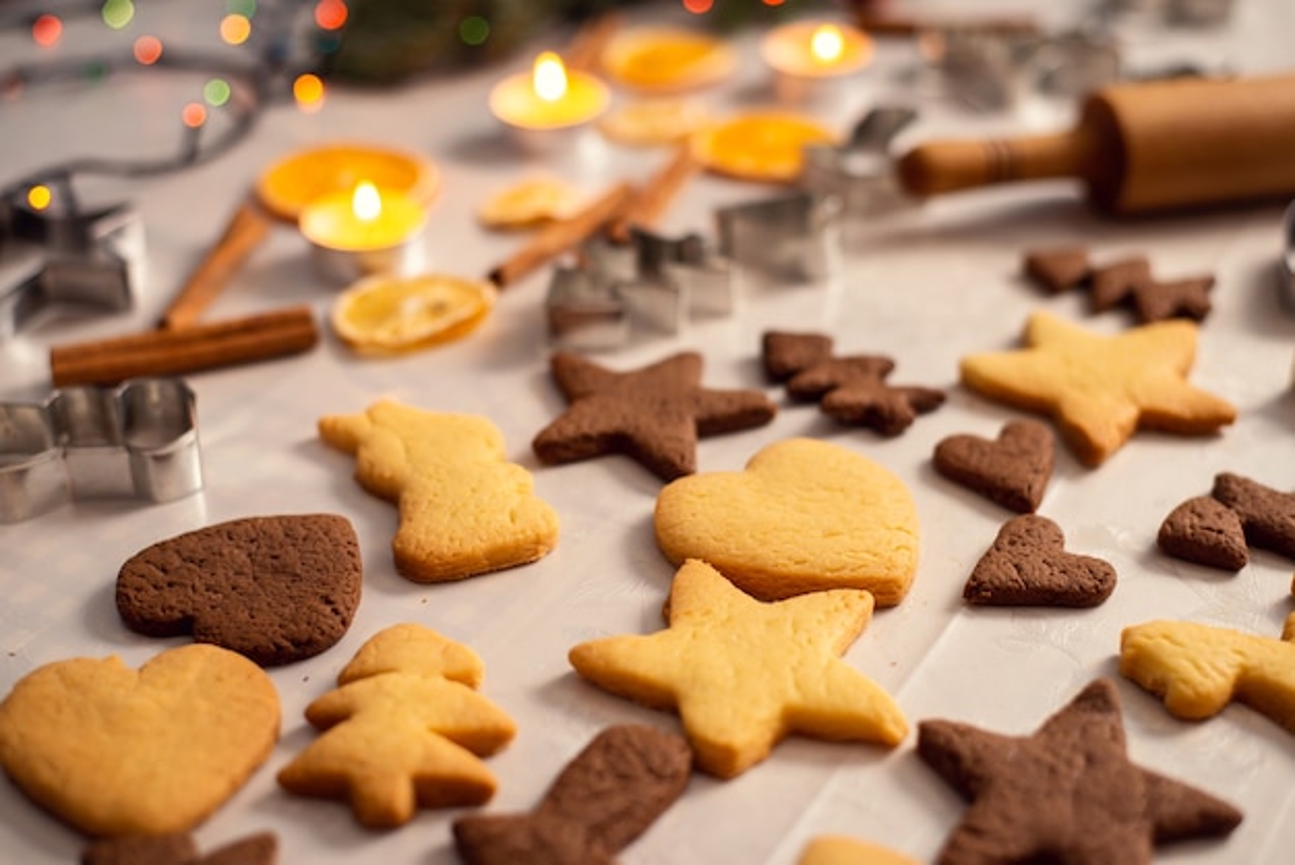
* **larger camera distance the cinnamon stick at 185,348 or the dark brown cookie at 249,586:** the cinnamon stick
* **depth to the star-shaped cookie at 747,671:** 45.7 cm
* **camera depth of the christmas tree-shaped cookie at 402,731:** 44.4 cm
* **distance camera to the heart-shaped cookie at 795,522:** 49.5 cm
* **sensor-to-spot at 1171,419 distance:** 53.5 cm
* **the christmas tree-shaped cookie at 402,731 ↔ the spot at 1020,216 distance:** 27.7 cm
* **the spot at 830,568 depth from viewpoint:** 48.4 cm
